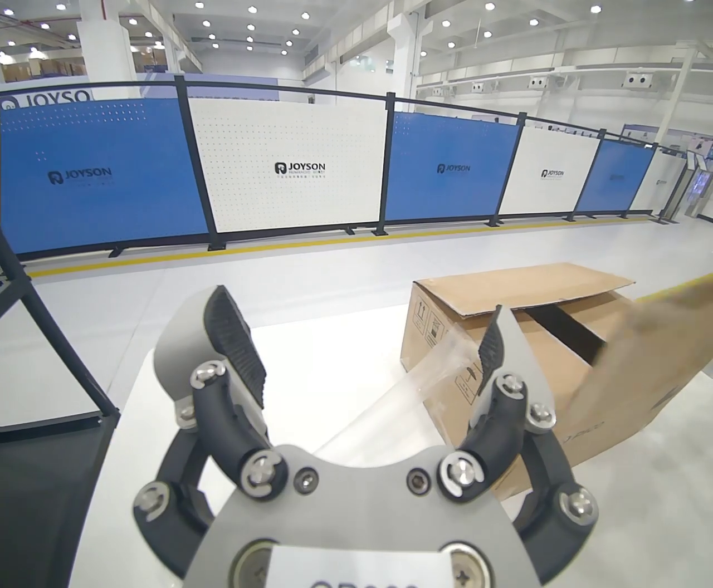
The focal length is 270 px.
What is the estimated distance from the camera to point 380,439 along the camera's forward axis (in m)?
0.349

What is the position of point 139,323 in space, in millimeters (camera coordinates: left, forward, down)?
(1223, 1396, 157)

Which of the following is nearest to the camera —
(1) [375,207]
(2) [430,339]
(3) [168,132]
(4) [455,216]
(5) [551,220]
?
(2) [430,339]

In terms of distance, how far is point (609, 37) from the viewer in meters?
4.721

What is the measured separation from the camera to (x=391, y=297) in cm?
179.6

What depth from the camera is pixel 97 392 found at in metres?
0.509

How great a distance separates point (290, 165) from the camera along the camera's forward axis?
6.928ft

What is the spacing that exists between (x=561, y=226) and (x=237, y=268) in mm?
3816

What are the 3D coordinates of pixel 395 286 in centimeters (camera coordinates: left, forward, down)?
(-23.0, 191.9, -5.8)

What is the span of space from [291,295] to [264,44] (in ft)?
22.518

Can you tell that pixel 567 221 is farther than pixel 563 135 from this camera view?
Yes

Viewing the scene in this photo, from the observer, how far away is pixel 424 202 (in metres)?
2.745

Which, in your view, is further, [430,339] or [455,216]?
[455,216]

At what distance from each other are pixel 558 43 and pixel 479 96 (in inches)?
77.98

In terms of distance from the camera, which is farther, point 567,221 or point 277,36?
point 277,36

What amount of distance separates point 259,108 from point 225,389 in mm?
2336

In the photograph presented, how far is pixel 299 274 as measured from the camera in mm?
1960

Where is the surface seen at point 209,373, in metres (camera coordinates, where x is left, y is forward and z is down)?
(0.044, 0.075, 0.023)

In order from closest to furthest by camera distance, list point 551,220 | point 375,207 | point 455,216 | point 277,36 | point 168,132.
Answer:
1. point 168,132
2. point 375,207
3. point 455,216
4. point 551,220
5. point 277,36

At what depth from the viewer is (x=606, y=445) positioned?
0.325 metres

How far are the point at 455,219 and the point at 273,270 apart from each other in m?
2.114

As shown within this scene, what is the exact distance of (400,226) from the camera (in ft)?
9.504

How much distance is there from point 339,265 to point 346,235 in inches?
23.56
